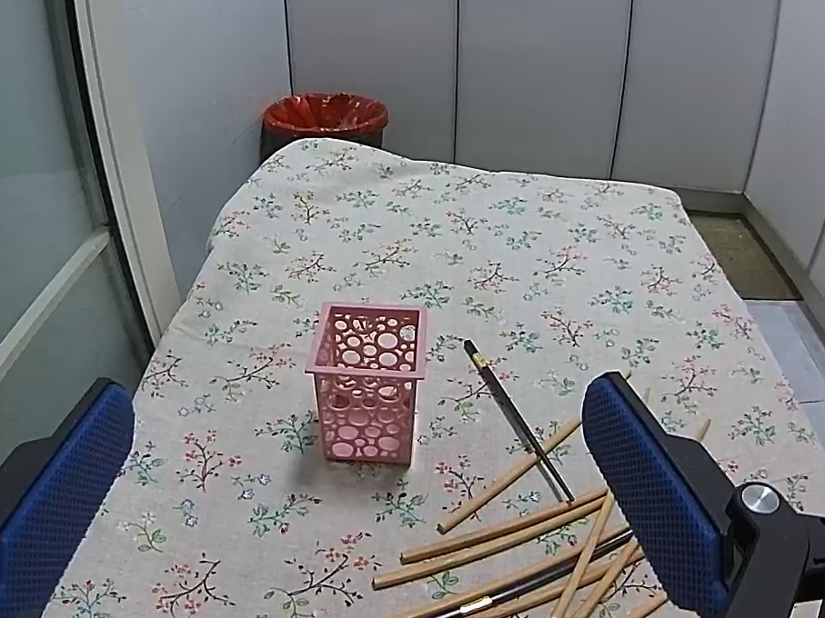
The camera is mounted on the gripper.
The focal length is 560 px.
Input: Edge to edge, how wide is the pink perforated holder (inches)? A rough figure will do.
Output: 3
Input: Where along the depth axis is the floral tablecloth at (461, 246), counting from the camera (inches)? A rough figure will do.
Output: 25
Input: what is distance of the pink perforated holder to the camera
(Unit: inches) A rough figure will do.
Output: 14
